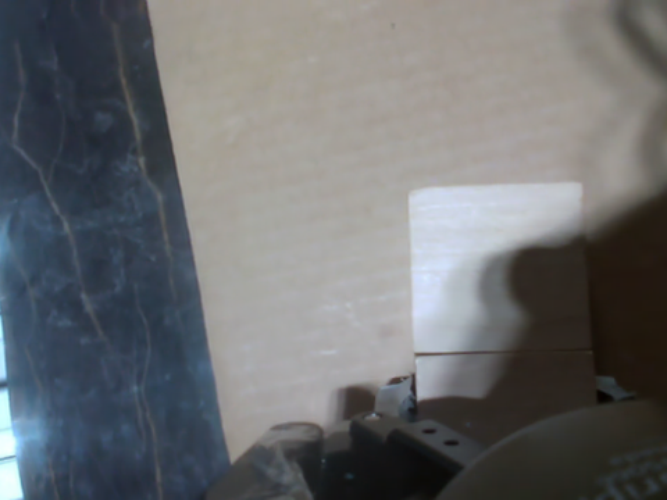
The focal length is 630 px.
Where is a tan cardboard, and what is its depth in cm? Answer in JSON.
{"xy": [306, 165], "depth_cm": 23.8}
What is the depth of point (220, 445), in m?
0.23
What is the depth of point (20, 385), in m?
0.24
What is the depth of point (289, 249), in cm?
23.5
